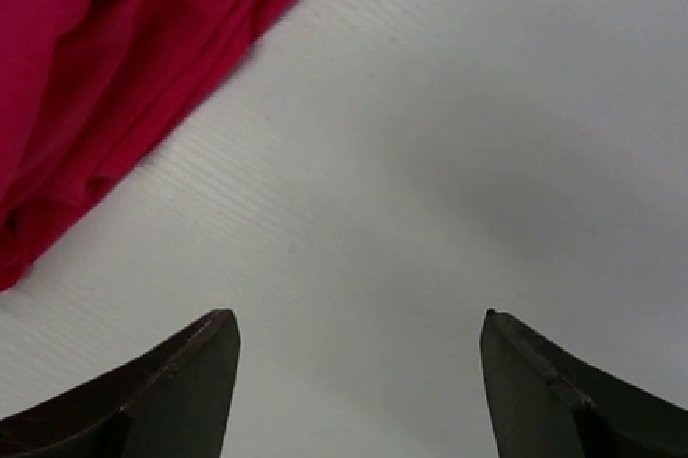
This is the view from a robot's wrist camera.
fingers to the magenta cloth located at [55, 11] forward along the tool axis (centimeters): 8.4
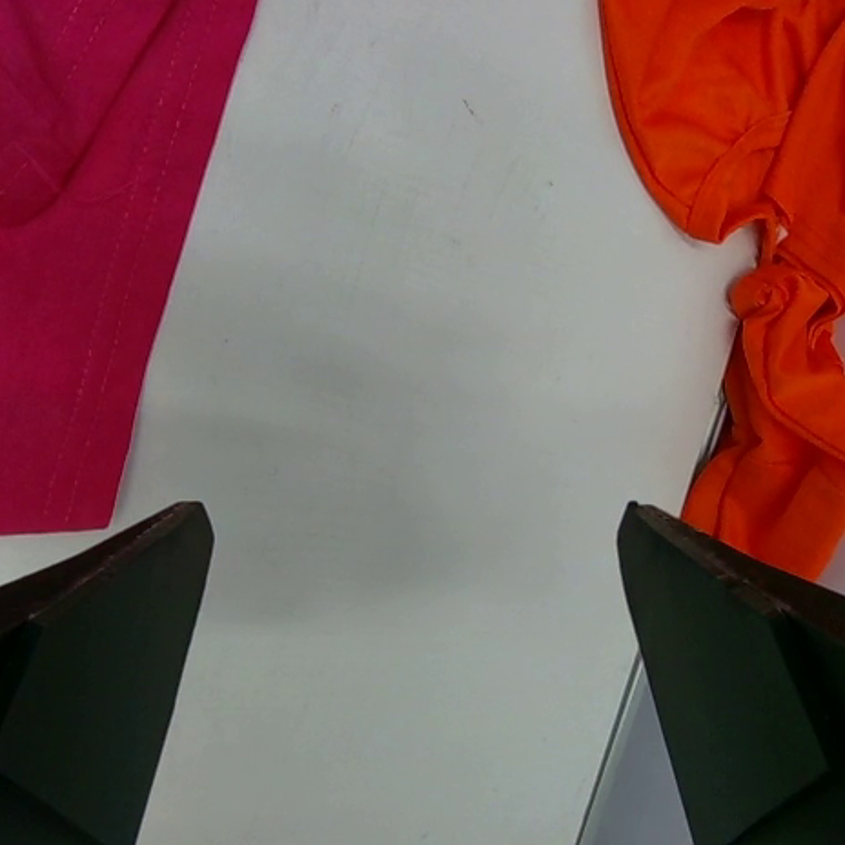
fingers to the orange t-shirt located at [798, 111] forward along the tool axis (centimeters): 24.4
